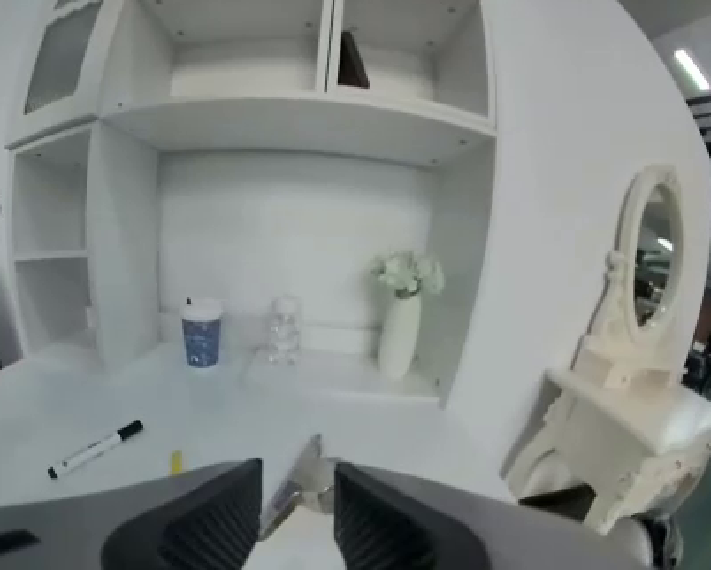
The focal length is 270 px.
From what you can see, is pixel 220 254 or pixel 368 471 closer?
pixel 368 471

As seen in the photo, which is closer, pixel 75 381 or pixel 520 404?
pixel 75 381

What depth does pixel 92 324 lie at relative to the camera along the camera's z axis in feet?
1.797

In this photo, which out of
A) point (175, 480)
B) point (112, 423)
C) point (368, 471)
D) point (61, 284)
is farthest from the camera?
point (61, 284)

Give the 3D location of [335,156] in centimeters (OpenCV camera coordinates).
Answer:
(-4.1, -30.9, 62.7)

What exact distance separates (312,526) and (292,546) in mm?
31

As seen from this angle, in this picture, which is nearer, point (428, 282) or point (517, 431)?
point (428, 282)

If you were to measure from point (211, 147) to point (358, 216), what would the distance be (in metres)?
0.390

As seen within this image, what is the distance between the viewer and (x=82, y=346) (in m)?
0.436

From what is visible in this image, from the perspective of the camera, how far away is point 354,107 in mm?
395

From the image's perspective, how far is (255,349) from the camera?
62.0 cm

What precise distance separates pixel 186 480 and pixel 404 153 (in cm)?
64.8

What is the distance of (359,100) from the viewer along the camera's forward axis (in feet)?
1.264

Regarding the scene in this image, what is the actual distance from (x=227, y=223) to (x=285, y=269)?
0.609 ft

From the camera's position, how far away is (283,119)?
439mm

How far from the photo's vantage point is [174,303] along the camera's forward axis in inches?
23.81

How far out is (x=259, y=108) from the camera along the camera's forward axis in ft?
1.297

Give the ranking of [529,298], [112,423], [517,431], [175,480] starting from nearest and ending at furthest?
[175,480] → [112,423] → [529,298] → [517,431]

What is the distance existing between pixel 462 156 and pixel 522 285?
1.375ft

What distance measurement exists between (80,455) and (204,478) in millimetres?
318

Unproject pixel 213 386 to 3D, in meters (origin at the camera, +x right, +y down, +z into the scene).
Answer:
(-0.262, 0.186, 0.422)

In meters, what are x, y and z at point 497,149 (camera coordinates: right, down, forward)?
(0.244, -0.231, 0.428)

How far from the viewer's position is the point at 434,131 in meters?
0.454
